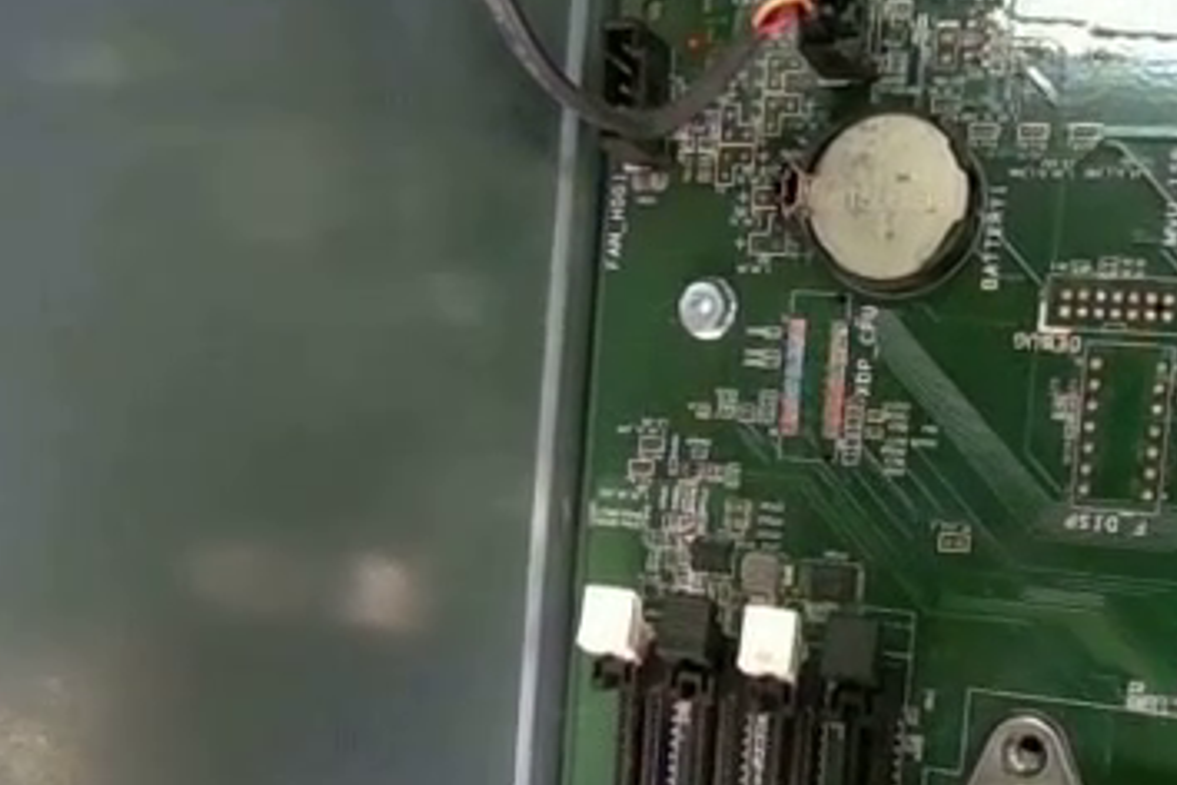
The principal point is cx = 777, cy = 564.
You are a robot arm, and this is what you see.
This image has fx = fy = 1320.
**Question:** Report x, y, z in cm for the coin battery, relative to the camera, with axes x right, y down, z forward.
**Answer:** 1.4, -4.4, 15.8

